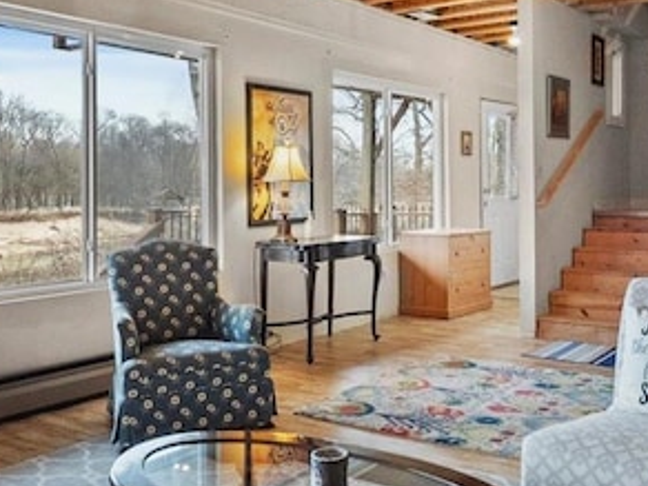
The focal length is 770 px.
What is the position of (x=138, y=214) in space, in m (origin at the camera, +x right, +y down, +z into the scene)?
(-1.17, -0.20, 5.17)

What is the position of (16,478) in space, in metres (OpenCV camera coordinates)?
(-1.25, 0.97, 3.47)

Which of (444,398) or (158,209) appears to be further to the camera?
(158,209)

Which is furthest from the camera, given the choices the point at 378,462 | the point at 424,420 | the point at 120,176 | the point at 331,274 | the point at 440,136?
the point at 440,136

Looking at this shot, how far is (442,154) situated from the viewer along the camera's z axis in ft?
25.2

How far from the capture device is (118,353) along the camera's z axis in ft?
12.3

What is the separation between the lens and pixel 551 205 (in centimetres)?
622

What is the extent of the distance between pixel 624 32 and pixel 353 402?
5.62 metres

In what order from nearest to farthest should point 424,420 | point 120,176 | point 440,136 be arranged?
point 424,420, point 120,176, point 440,136

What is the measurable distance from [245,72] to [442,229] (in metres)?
2.82

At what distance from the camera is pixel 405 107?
743 cm

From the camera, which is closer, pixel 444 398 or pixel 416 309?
pixel 444 398

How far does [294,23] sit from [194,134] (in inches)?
50.0

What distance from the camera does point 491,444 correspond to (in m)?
3.61

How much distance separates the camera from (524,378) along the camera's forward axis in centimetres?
474

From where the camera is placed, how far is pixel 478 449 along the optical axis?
3574 millimetres

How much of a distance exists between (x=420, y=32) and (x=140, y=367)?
4864mm

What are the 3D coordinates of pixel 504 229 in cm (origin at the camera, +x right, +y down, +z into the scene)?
(215, -16, 895)

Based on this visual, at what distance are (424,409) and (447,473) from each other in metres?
2.07

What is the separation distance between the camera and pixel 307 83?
20.1ft

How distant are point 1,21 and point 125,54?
0.79m

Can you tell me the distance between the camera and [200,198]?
5512mm

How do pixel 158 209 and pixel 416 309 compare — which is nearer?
pixel 158 209
